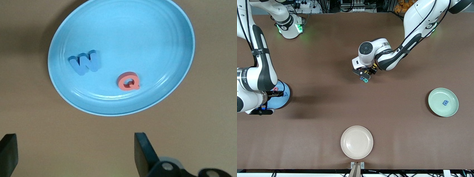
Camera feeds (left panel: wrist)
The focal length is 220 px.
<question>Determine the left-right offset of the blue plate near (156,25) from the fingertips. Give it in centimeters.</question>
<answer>Right: 10.0 centimeters</answer>
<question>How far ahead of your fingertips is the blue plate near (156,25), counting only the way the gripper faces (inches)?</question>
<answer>Approximately 5.3 inches</answer>
